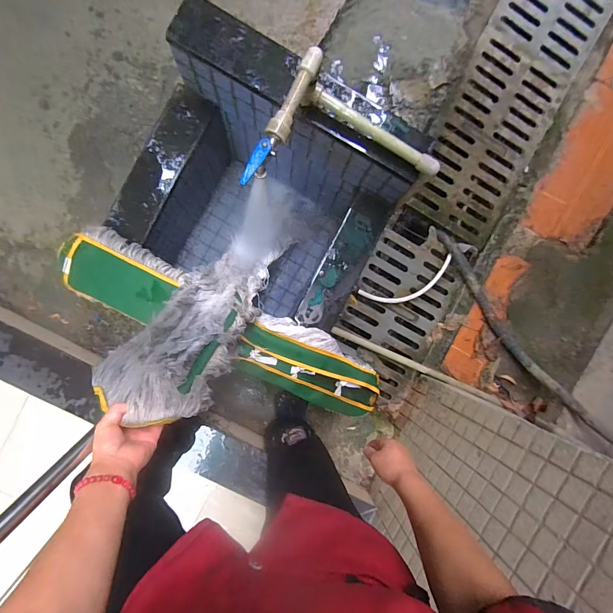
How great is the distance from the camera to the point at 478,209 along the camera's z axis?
1312 millimetres

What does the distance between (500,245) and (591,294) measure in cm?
43.5

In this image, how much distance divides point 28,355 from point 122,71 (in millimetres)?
940

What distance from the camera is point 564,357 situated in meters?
1.29

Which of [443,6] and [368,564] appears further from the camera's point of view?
[443,6]

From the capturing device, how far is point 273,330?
0.88 metres

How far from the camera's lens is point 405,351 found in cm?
129.9

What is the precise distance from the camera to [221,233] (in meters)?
1.25

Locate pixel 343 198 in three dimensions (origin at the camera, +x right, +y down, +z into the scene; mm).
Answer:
(109, -311, 1063)

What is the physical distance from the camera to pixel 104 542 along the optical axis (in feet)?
1.14

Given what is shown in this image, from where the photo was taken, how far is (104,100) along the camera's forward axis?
1167 millimetres

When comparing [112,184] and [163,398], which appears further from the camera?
[112,184]

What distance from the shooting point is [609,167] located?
4.455 ft

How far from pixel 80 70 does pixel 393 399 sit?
1.54m

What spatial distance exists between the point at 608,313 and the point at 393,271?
76.0cm

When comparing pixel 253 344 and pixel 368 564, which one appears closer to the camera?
pixel 368 564

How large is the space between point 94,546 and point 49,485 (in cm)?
13.7

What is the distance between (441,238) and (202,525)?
1.20 metres

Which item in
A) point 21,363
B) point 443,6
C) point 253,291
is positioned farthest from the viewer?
point 443,6

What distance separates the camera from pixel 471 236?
4.329ft

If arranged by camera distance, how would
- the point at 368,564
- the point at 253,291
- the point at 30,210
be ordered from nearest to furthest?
1. the point at 368,564
2. the point at 253,291
3. the point at 30,210

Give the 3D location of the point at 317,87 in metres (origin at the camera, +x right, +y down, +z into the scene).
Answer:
(0.019, -0.433, 0.741)

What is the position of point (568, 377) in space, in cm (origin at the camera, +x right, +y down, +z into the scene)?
(95.3, 26.7, 126.4)
